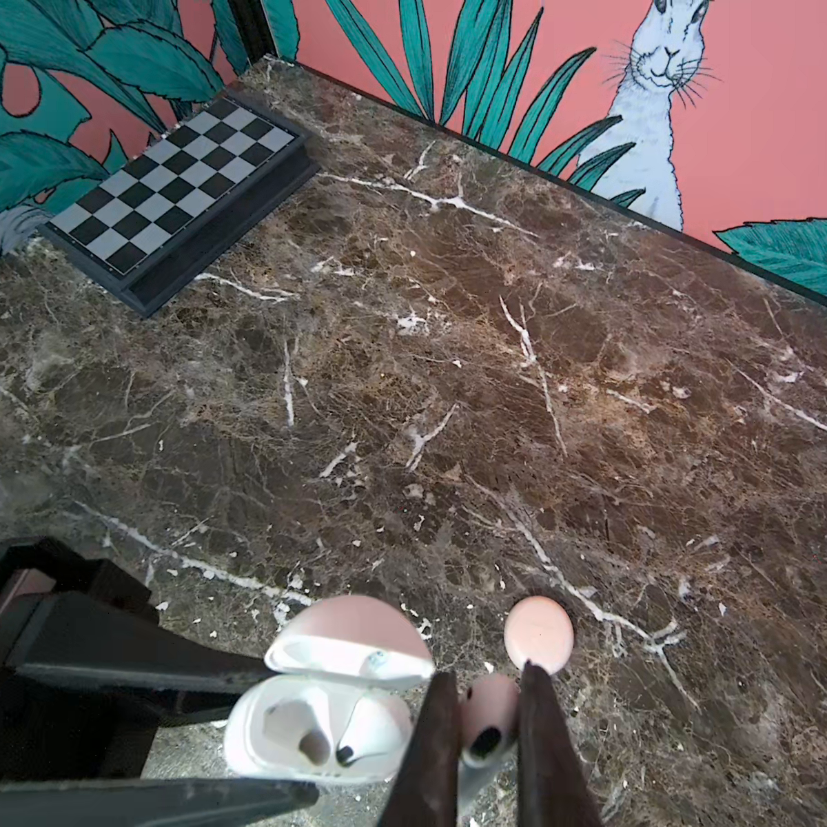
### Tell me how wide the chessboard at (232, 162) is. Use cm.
13.3 centimeters

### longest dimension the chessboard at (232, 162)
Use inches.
9.8 inches

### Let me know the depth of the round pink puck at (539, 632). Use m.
0.326 meters

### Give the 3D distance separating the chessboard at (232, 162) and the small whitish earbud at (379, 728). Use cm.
54.6 centimeters

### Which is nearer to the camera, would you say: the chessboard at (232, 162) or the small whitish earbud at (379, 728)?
the small whitish earbud

